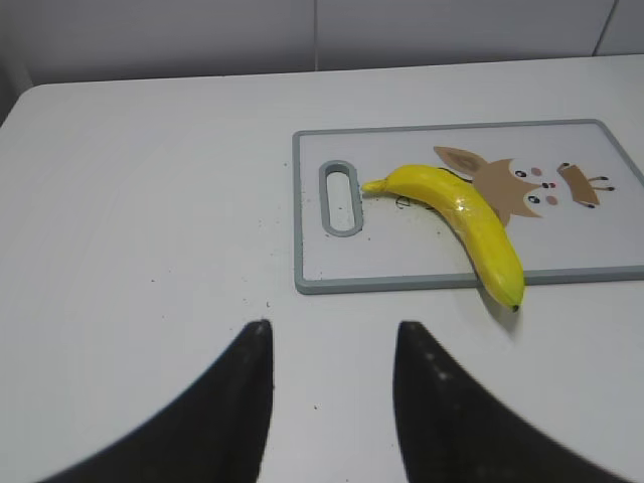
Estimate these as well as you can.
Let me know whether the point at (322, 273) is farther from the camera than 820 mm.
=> no
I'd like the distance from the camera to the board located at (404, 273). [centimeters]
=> 44.1 cm
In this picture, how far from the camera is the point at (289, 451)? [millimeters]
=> 345 mm
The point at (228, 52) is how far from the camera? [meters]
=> 0.691 m
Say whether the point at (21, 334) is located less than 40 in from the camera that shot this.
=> yes
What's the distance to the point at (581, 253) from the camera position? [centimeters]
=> 45.7 cm
